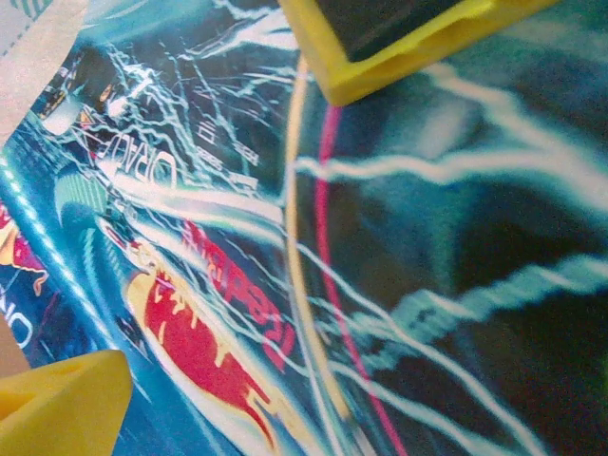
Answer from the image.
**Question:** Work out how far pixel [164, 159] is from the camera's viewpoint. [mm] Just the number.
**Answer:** 246

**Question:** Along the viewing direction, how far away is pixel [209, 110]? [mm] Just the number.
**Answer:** 239

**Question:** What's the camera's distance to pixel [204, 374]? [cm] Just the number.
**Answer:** 20

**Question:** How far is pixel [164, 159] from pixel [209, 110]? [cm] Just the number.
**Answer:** 4

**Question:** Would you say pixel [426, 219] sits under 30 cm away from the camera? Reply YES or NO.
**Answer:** YES

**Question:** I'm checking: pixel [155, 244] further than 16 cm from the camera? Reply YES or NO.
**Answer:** YES

